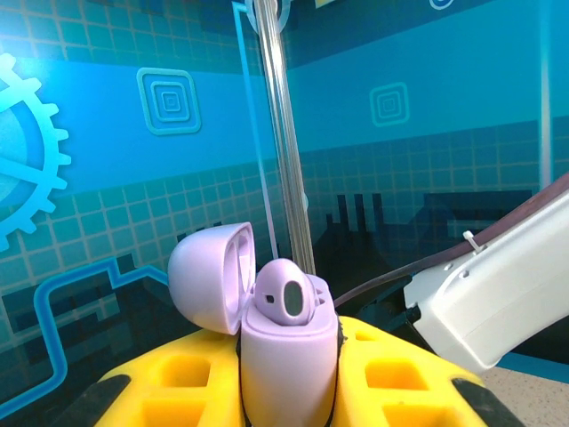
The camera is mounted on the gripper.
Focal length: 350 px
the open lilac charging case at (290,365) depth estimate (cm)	6.6
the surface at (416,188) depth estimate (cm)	67.3
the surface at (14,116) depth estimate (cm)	45.1
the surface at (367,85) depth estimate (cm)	68.5
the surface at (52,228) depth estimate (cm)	48.2
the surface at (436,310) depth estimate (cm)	20.2
